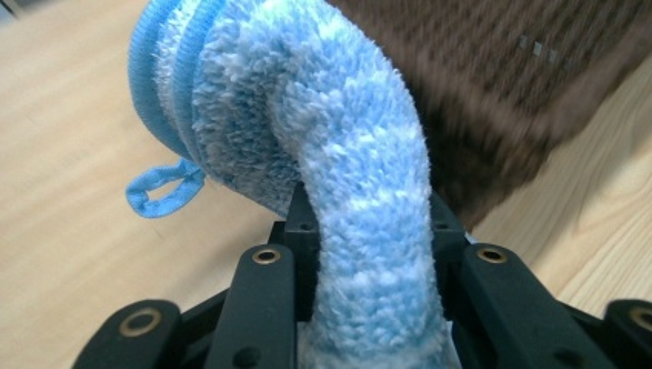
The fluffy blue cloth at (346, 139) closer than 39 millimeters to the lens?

No.

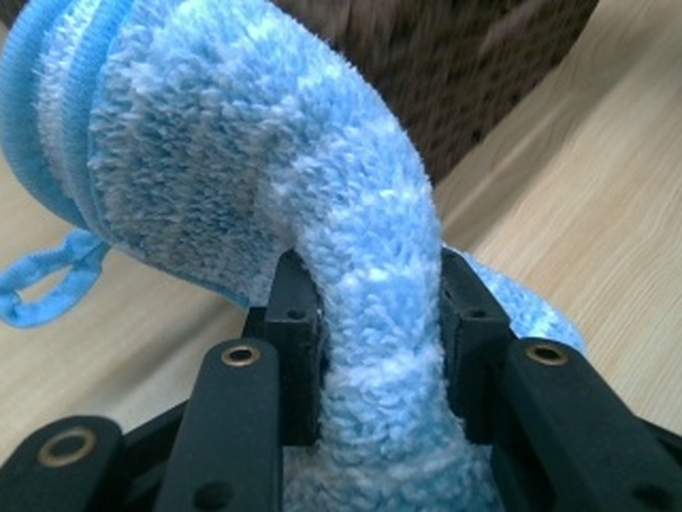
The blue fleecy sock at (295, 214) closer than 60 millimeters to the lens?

No.

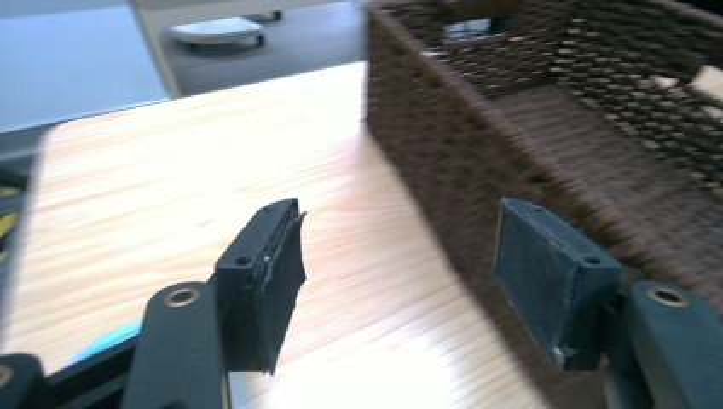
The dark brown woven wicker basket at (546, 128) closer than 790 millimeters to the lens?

Yes.

